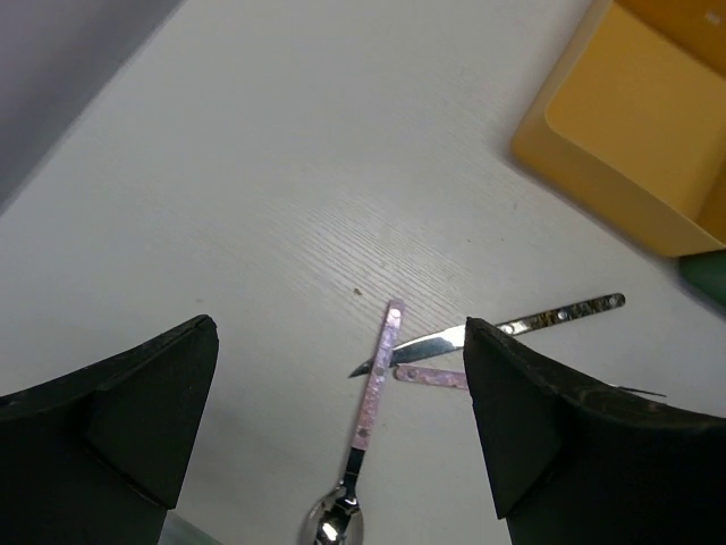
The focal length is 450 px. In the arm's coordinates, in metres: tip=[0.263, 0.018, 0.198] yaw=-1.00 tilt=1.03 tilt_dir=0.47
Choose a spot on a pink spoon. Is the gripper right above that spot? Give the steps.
Pink spoon: at (374, 397)
Where the gripper would land: (307, 332)
Gap right in the image ≈ 0.051 m
Gap up in the image ≈ -0.050 m
Image right, in the arm's axes = (cos(yaw), sin(yaw)) = (cos(-1.00), sin(-1.00)) = (0.540, -0.841)
Image up, in the arm's axes = (-sin(yaw), cos(yaw)) = (0.841, 0.540)
Move = gap right × image right + gap up × image up = 0.051 × (0.540, -0.841) + (-0.050) × (0.841, 0.540) = (-0.015, -0.070) m
Goal = tip + move = (0.263, 0.018) + (-0.015, -0.070) = (0.248, -0.052) m
Distance to move = √((-0.015)² + (-0.070)²) = 0.072 m
Lined up (within 0.02 m)? 0.072 ≥ 0.02, so no
